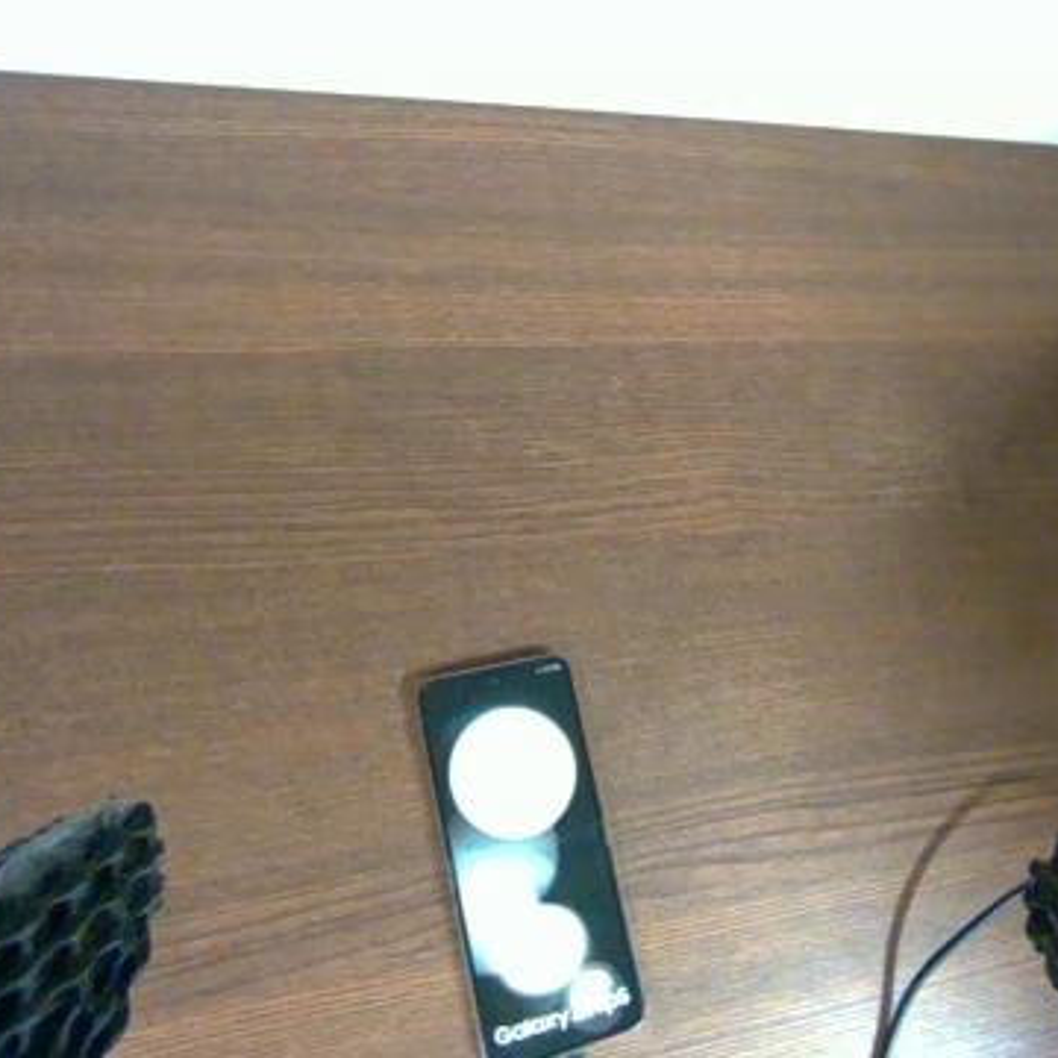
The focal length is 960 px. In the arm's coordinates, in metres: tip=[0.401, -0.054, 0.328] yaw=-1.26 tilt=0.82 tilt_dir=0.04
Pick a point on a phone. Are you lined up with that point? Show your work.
Phone: pixel (515, 792)
Going straight down, the gripper lands at: (389, 857)
Offset right in the image ≈ 0.052 m
Offset up in the image ≈ 0.028 m
Image right, in the arm's axes = (cos(yaw), sin(yaw)) = (cos(-1.26), sin(-1.26)) = (0.306, -0.952)
Image up, in the arm's axes = (-sin(yaw), cos(yaw)) = (0.952, 0.306)
Move = offset right · image right + offset up · image up = 0.052 · (0.306, -0.952) + 0.028 · (0.952, 0.306) = (0.043, -0.041) m
Goal = tip + move = (0.401, -0.054) + (0.043, -0.041) = (0.444, -0.095) m
Length of the move = √(0.043² + (-0.041)²) = 0.059 m
Lined up (within 0.02 m)? 0.059 ≥ 0.02, so no
